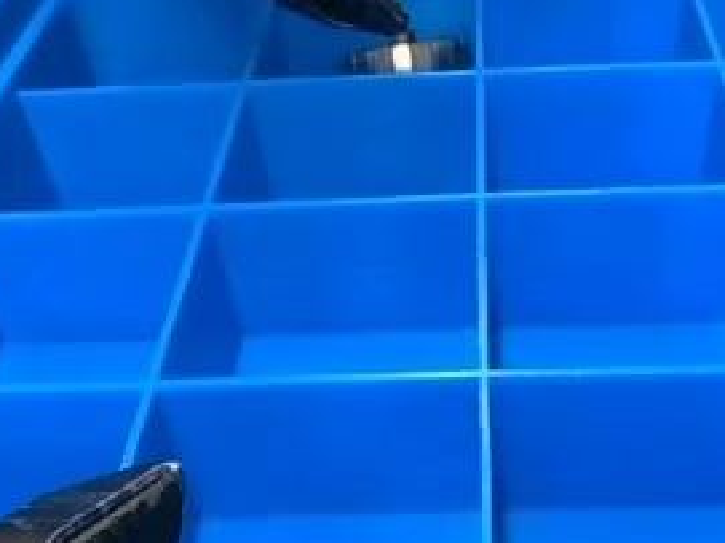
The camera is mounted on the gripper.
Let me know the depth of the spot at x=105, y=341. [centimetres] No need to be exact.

Approx. 23 centimetres.

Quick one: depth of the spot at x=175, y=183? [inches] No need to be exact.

Approx. 10 inches.

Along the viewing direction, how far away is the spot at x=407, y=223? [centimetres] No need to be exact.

Approx. 21 centimetres.

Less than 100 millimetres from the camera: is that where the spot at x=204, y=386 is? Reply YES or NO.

NO.

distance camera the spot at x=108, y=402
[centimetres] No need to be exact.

Approx. 17 centimetres.

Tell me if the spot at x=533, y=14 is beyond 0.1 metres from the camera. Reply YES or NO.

YES.

